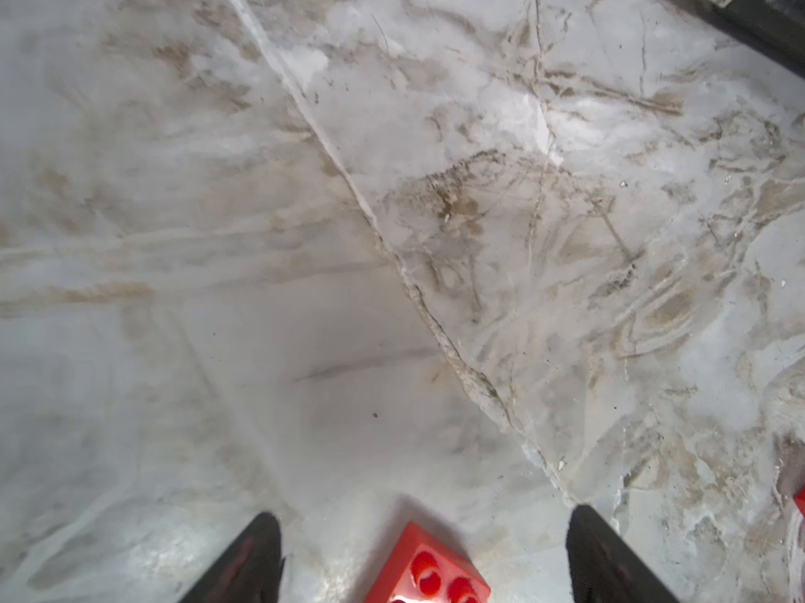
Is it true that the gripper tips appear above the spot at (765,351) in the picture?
no
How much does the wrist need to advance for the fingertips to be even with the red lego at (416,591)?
2.4 centimeters
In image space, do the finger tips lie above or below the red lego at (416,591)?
above
